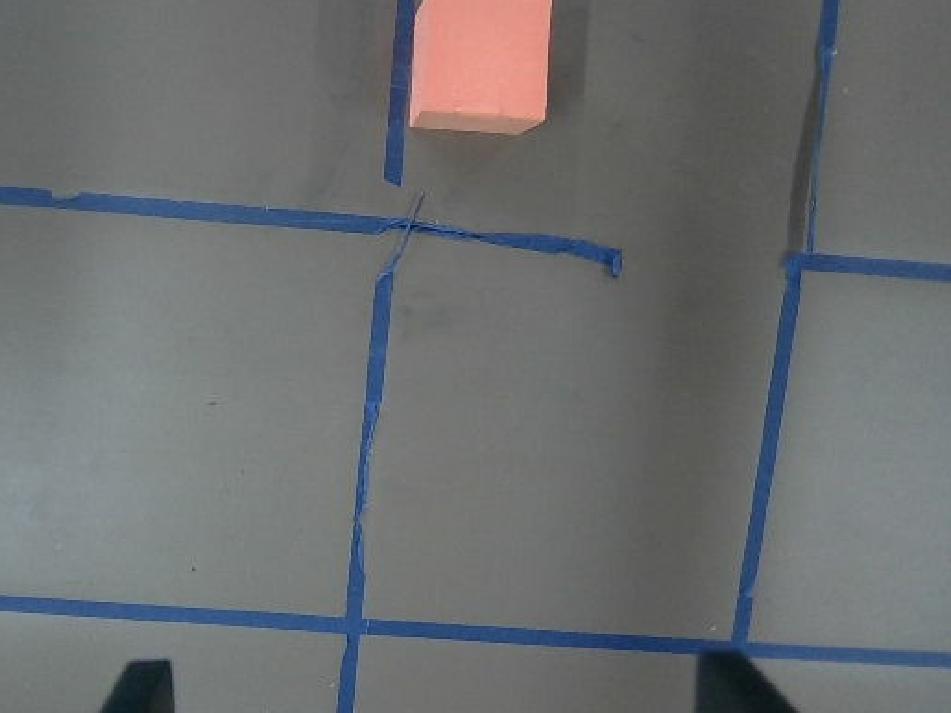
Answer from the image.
* **forward reach from the gripper tips to the orange block (cm):** 27.8
* **the orange block in-plane fingertip correction (cm):** right by 4.2 / up by 18.8
